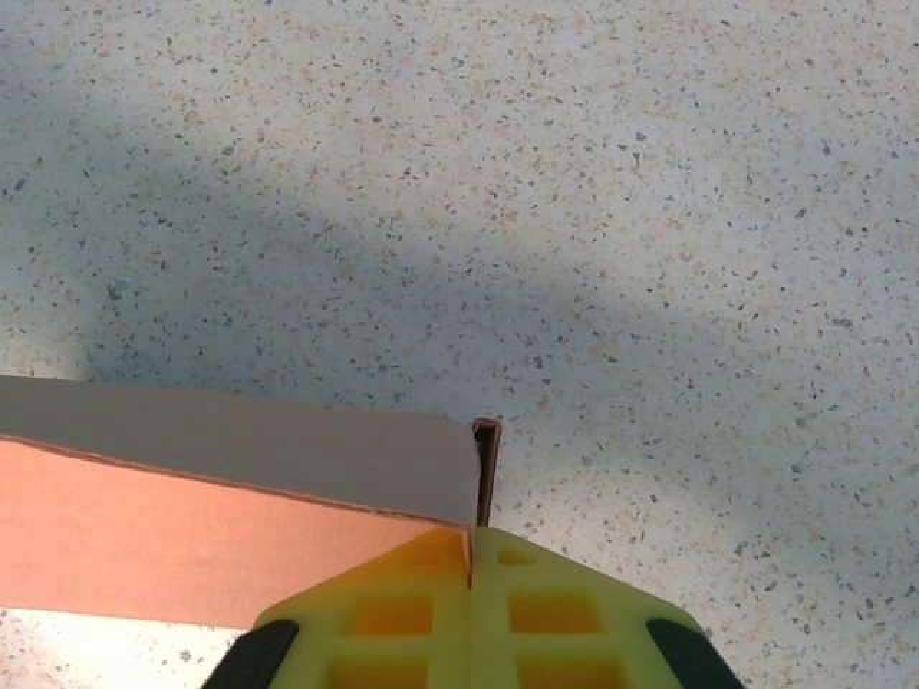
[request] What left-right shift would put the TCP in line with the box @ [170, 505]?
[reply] left by 0.050 m
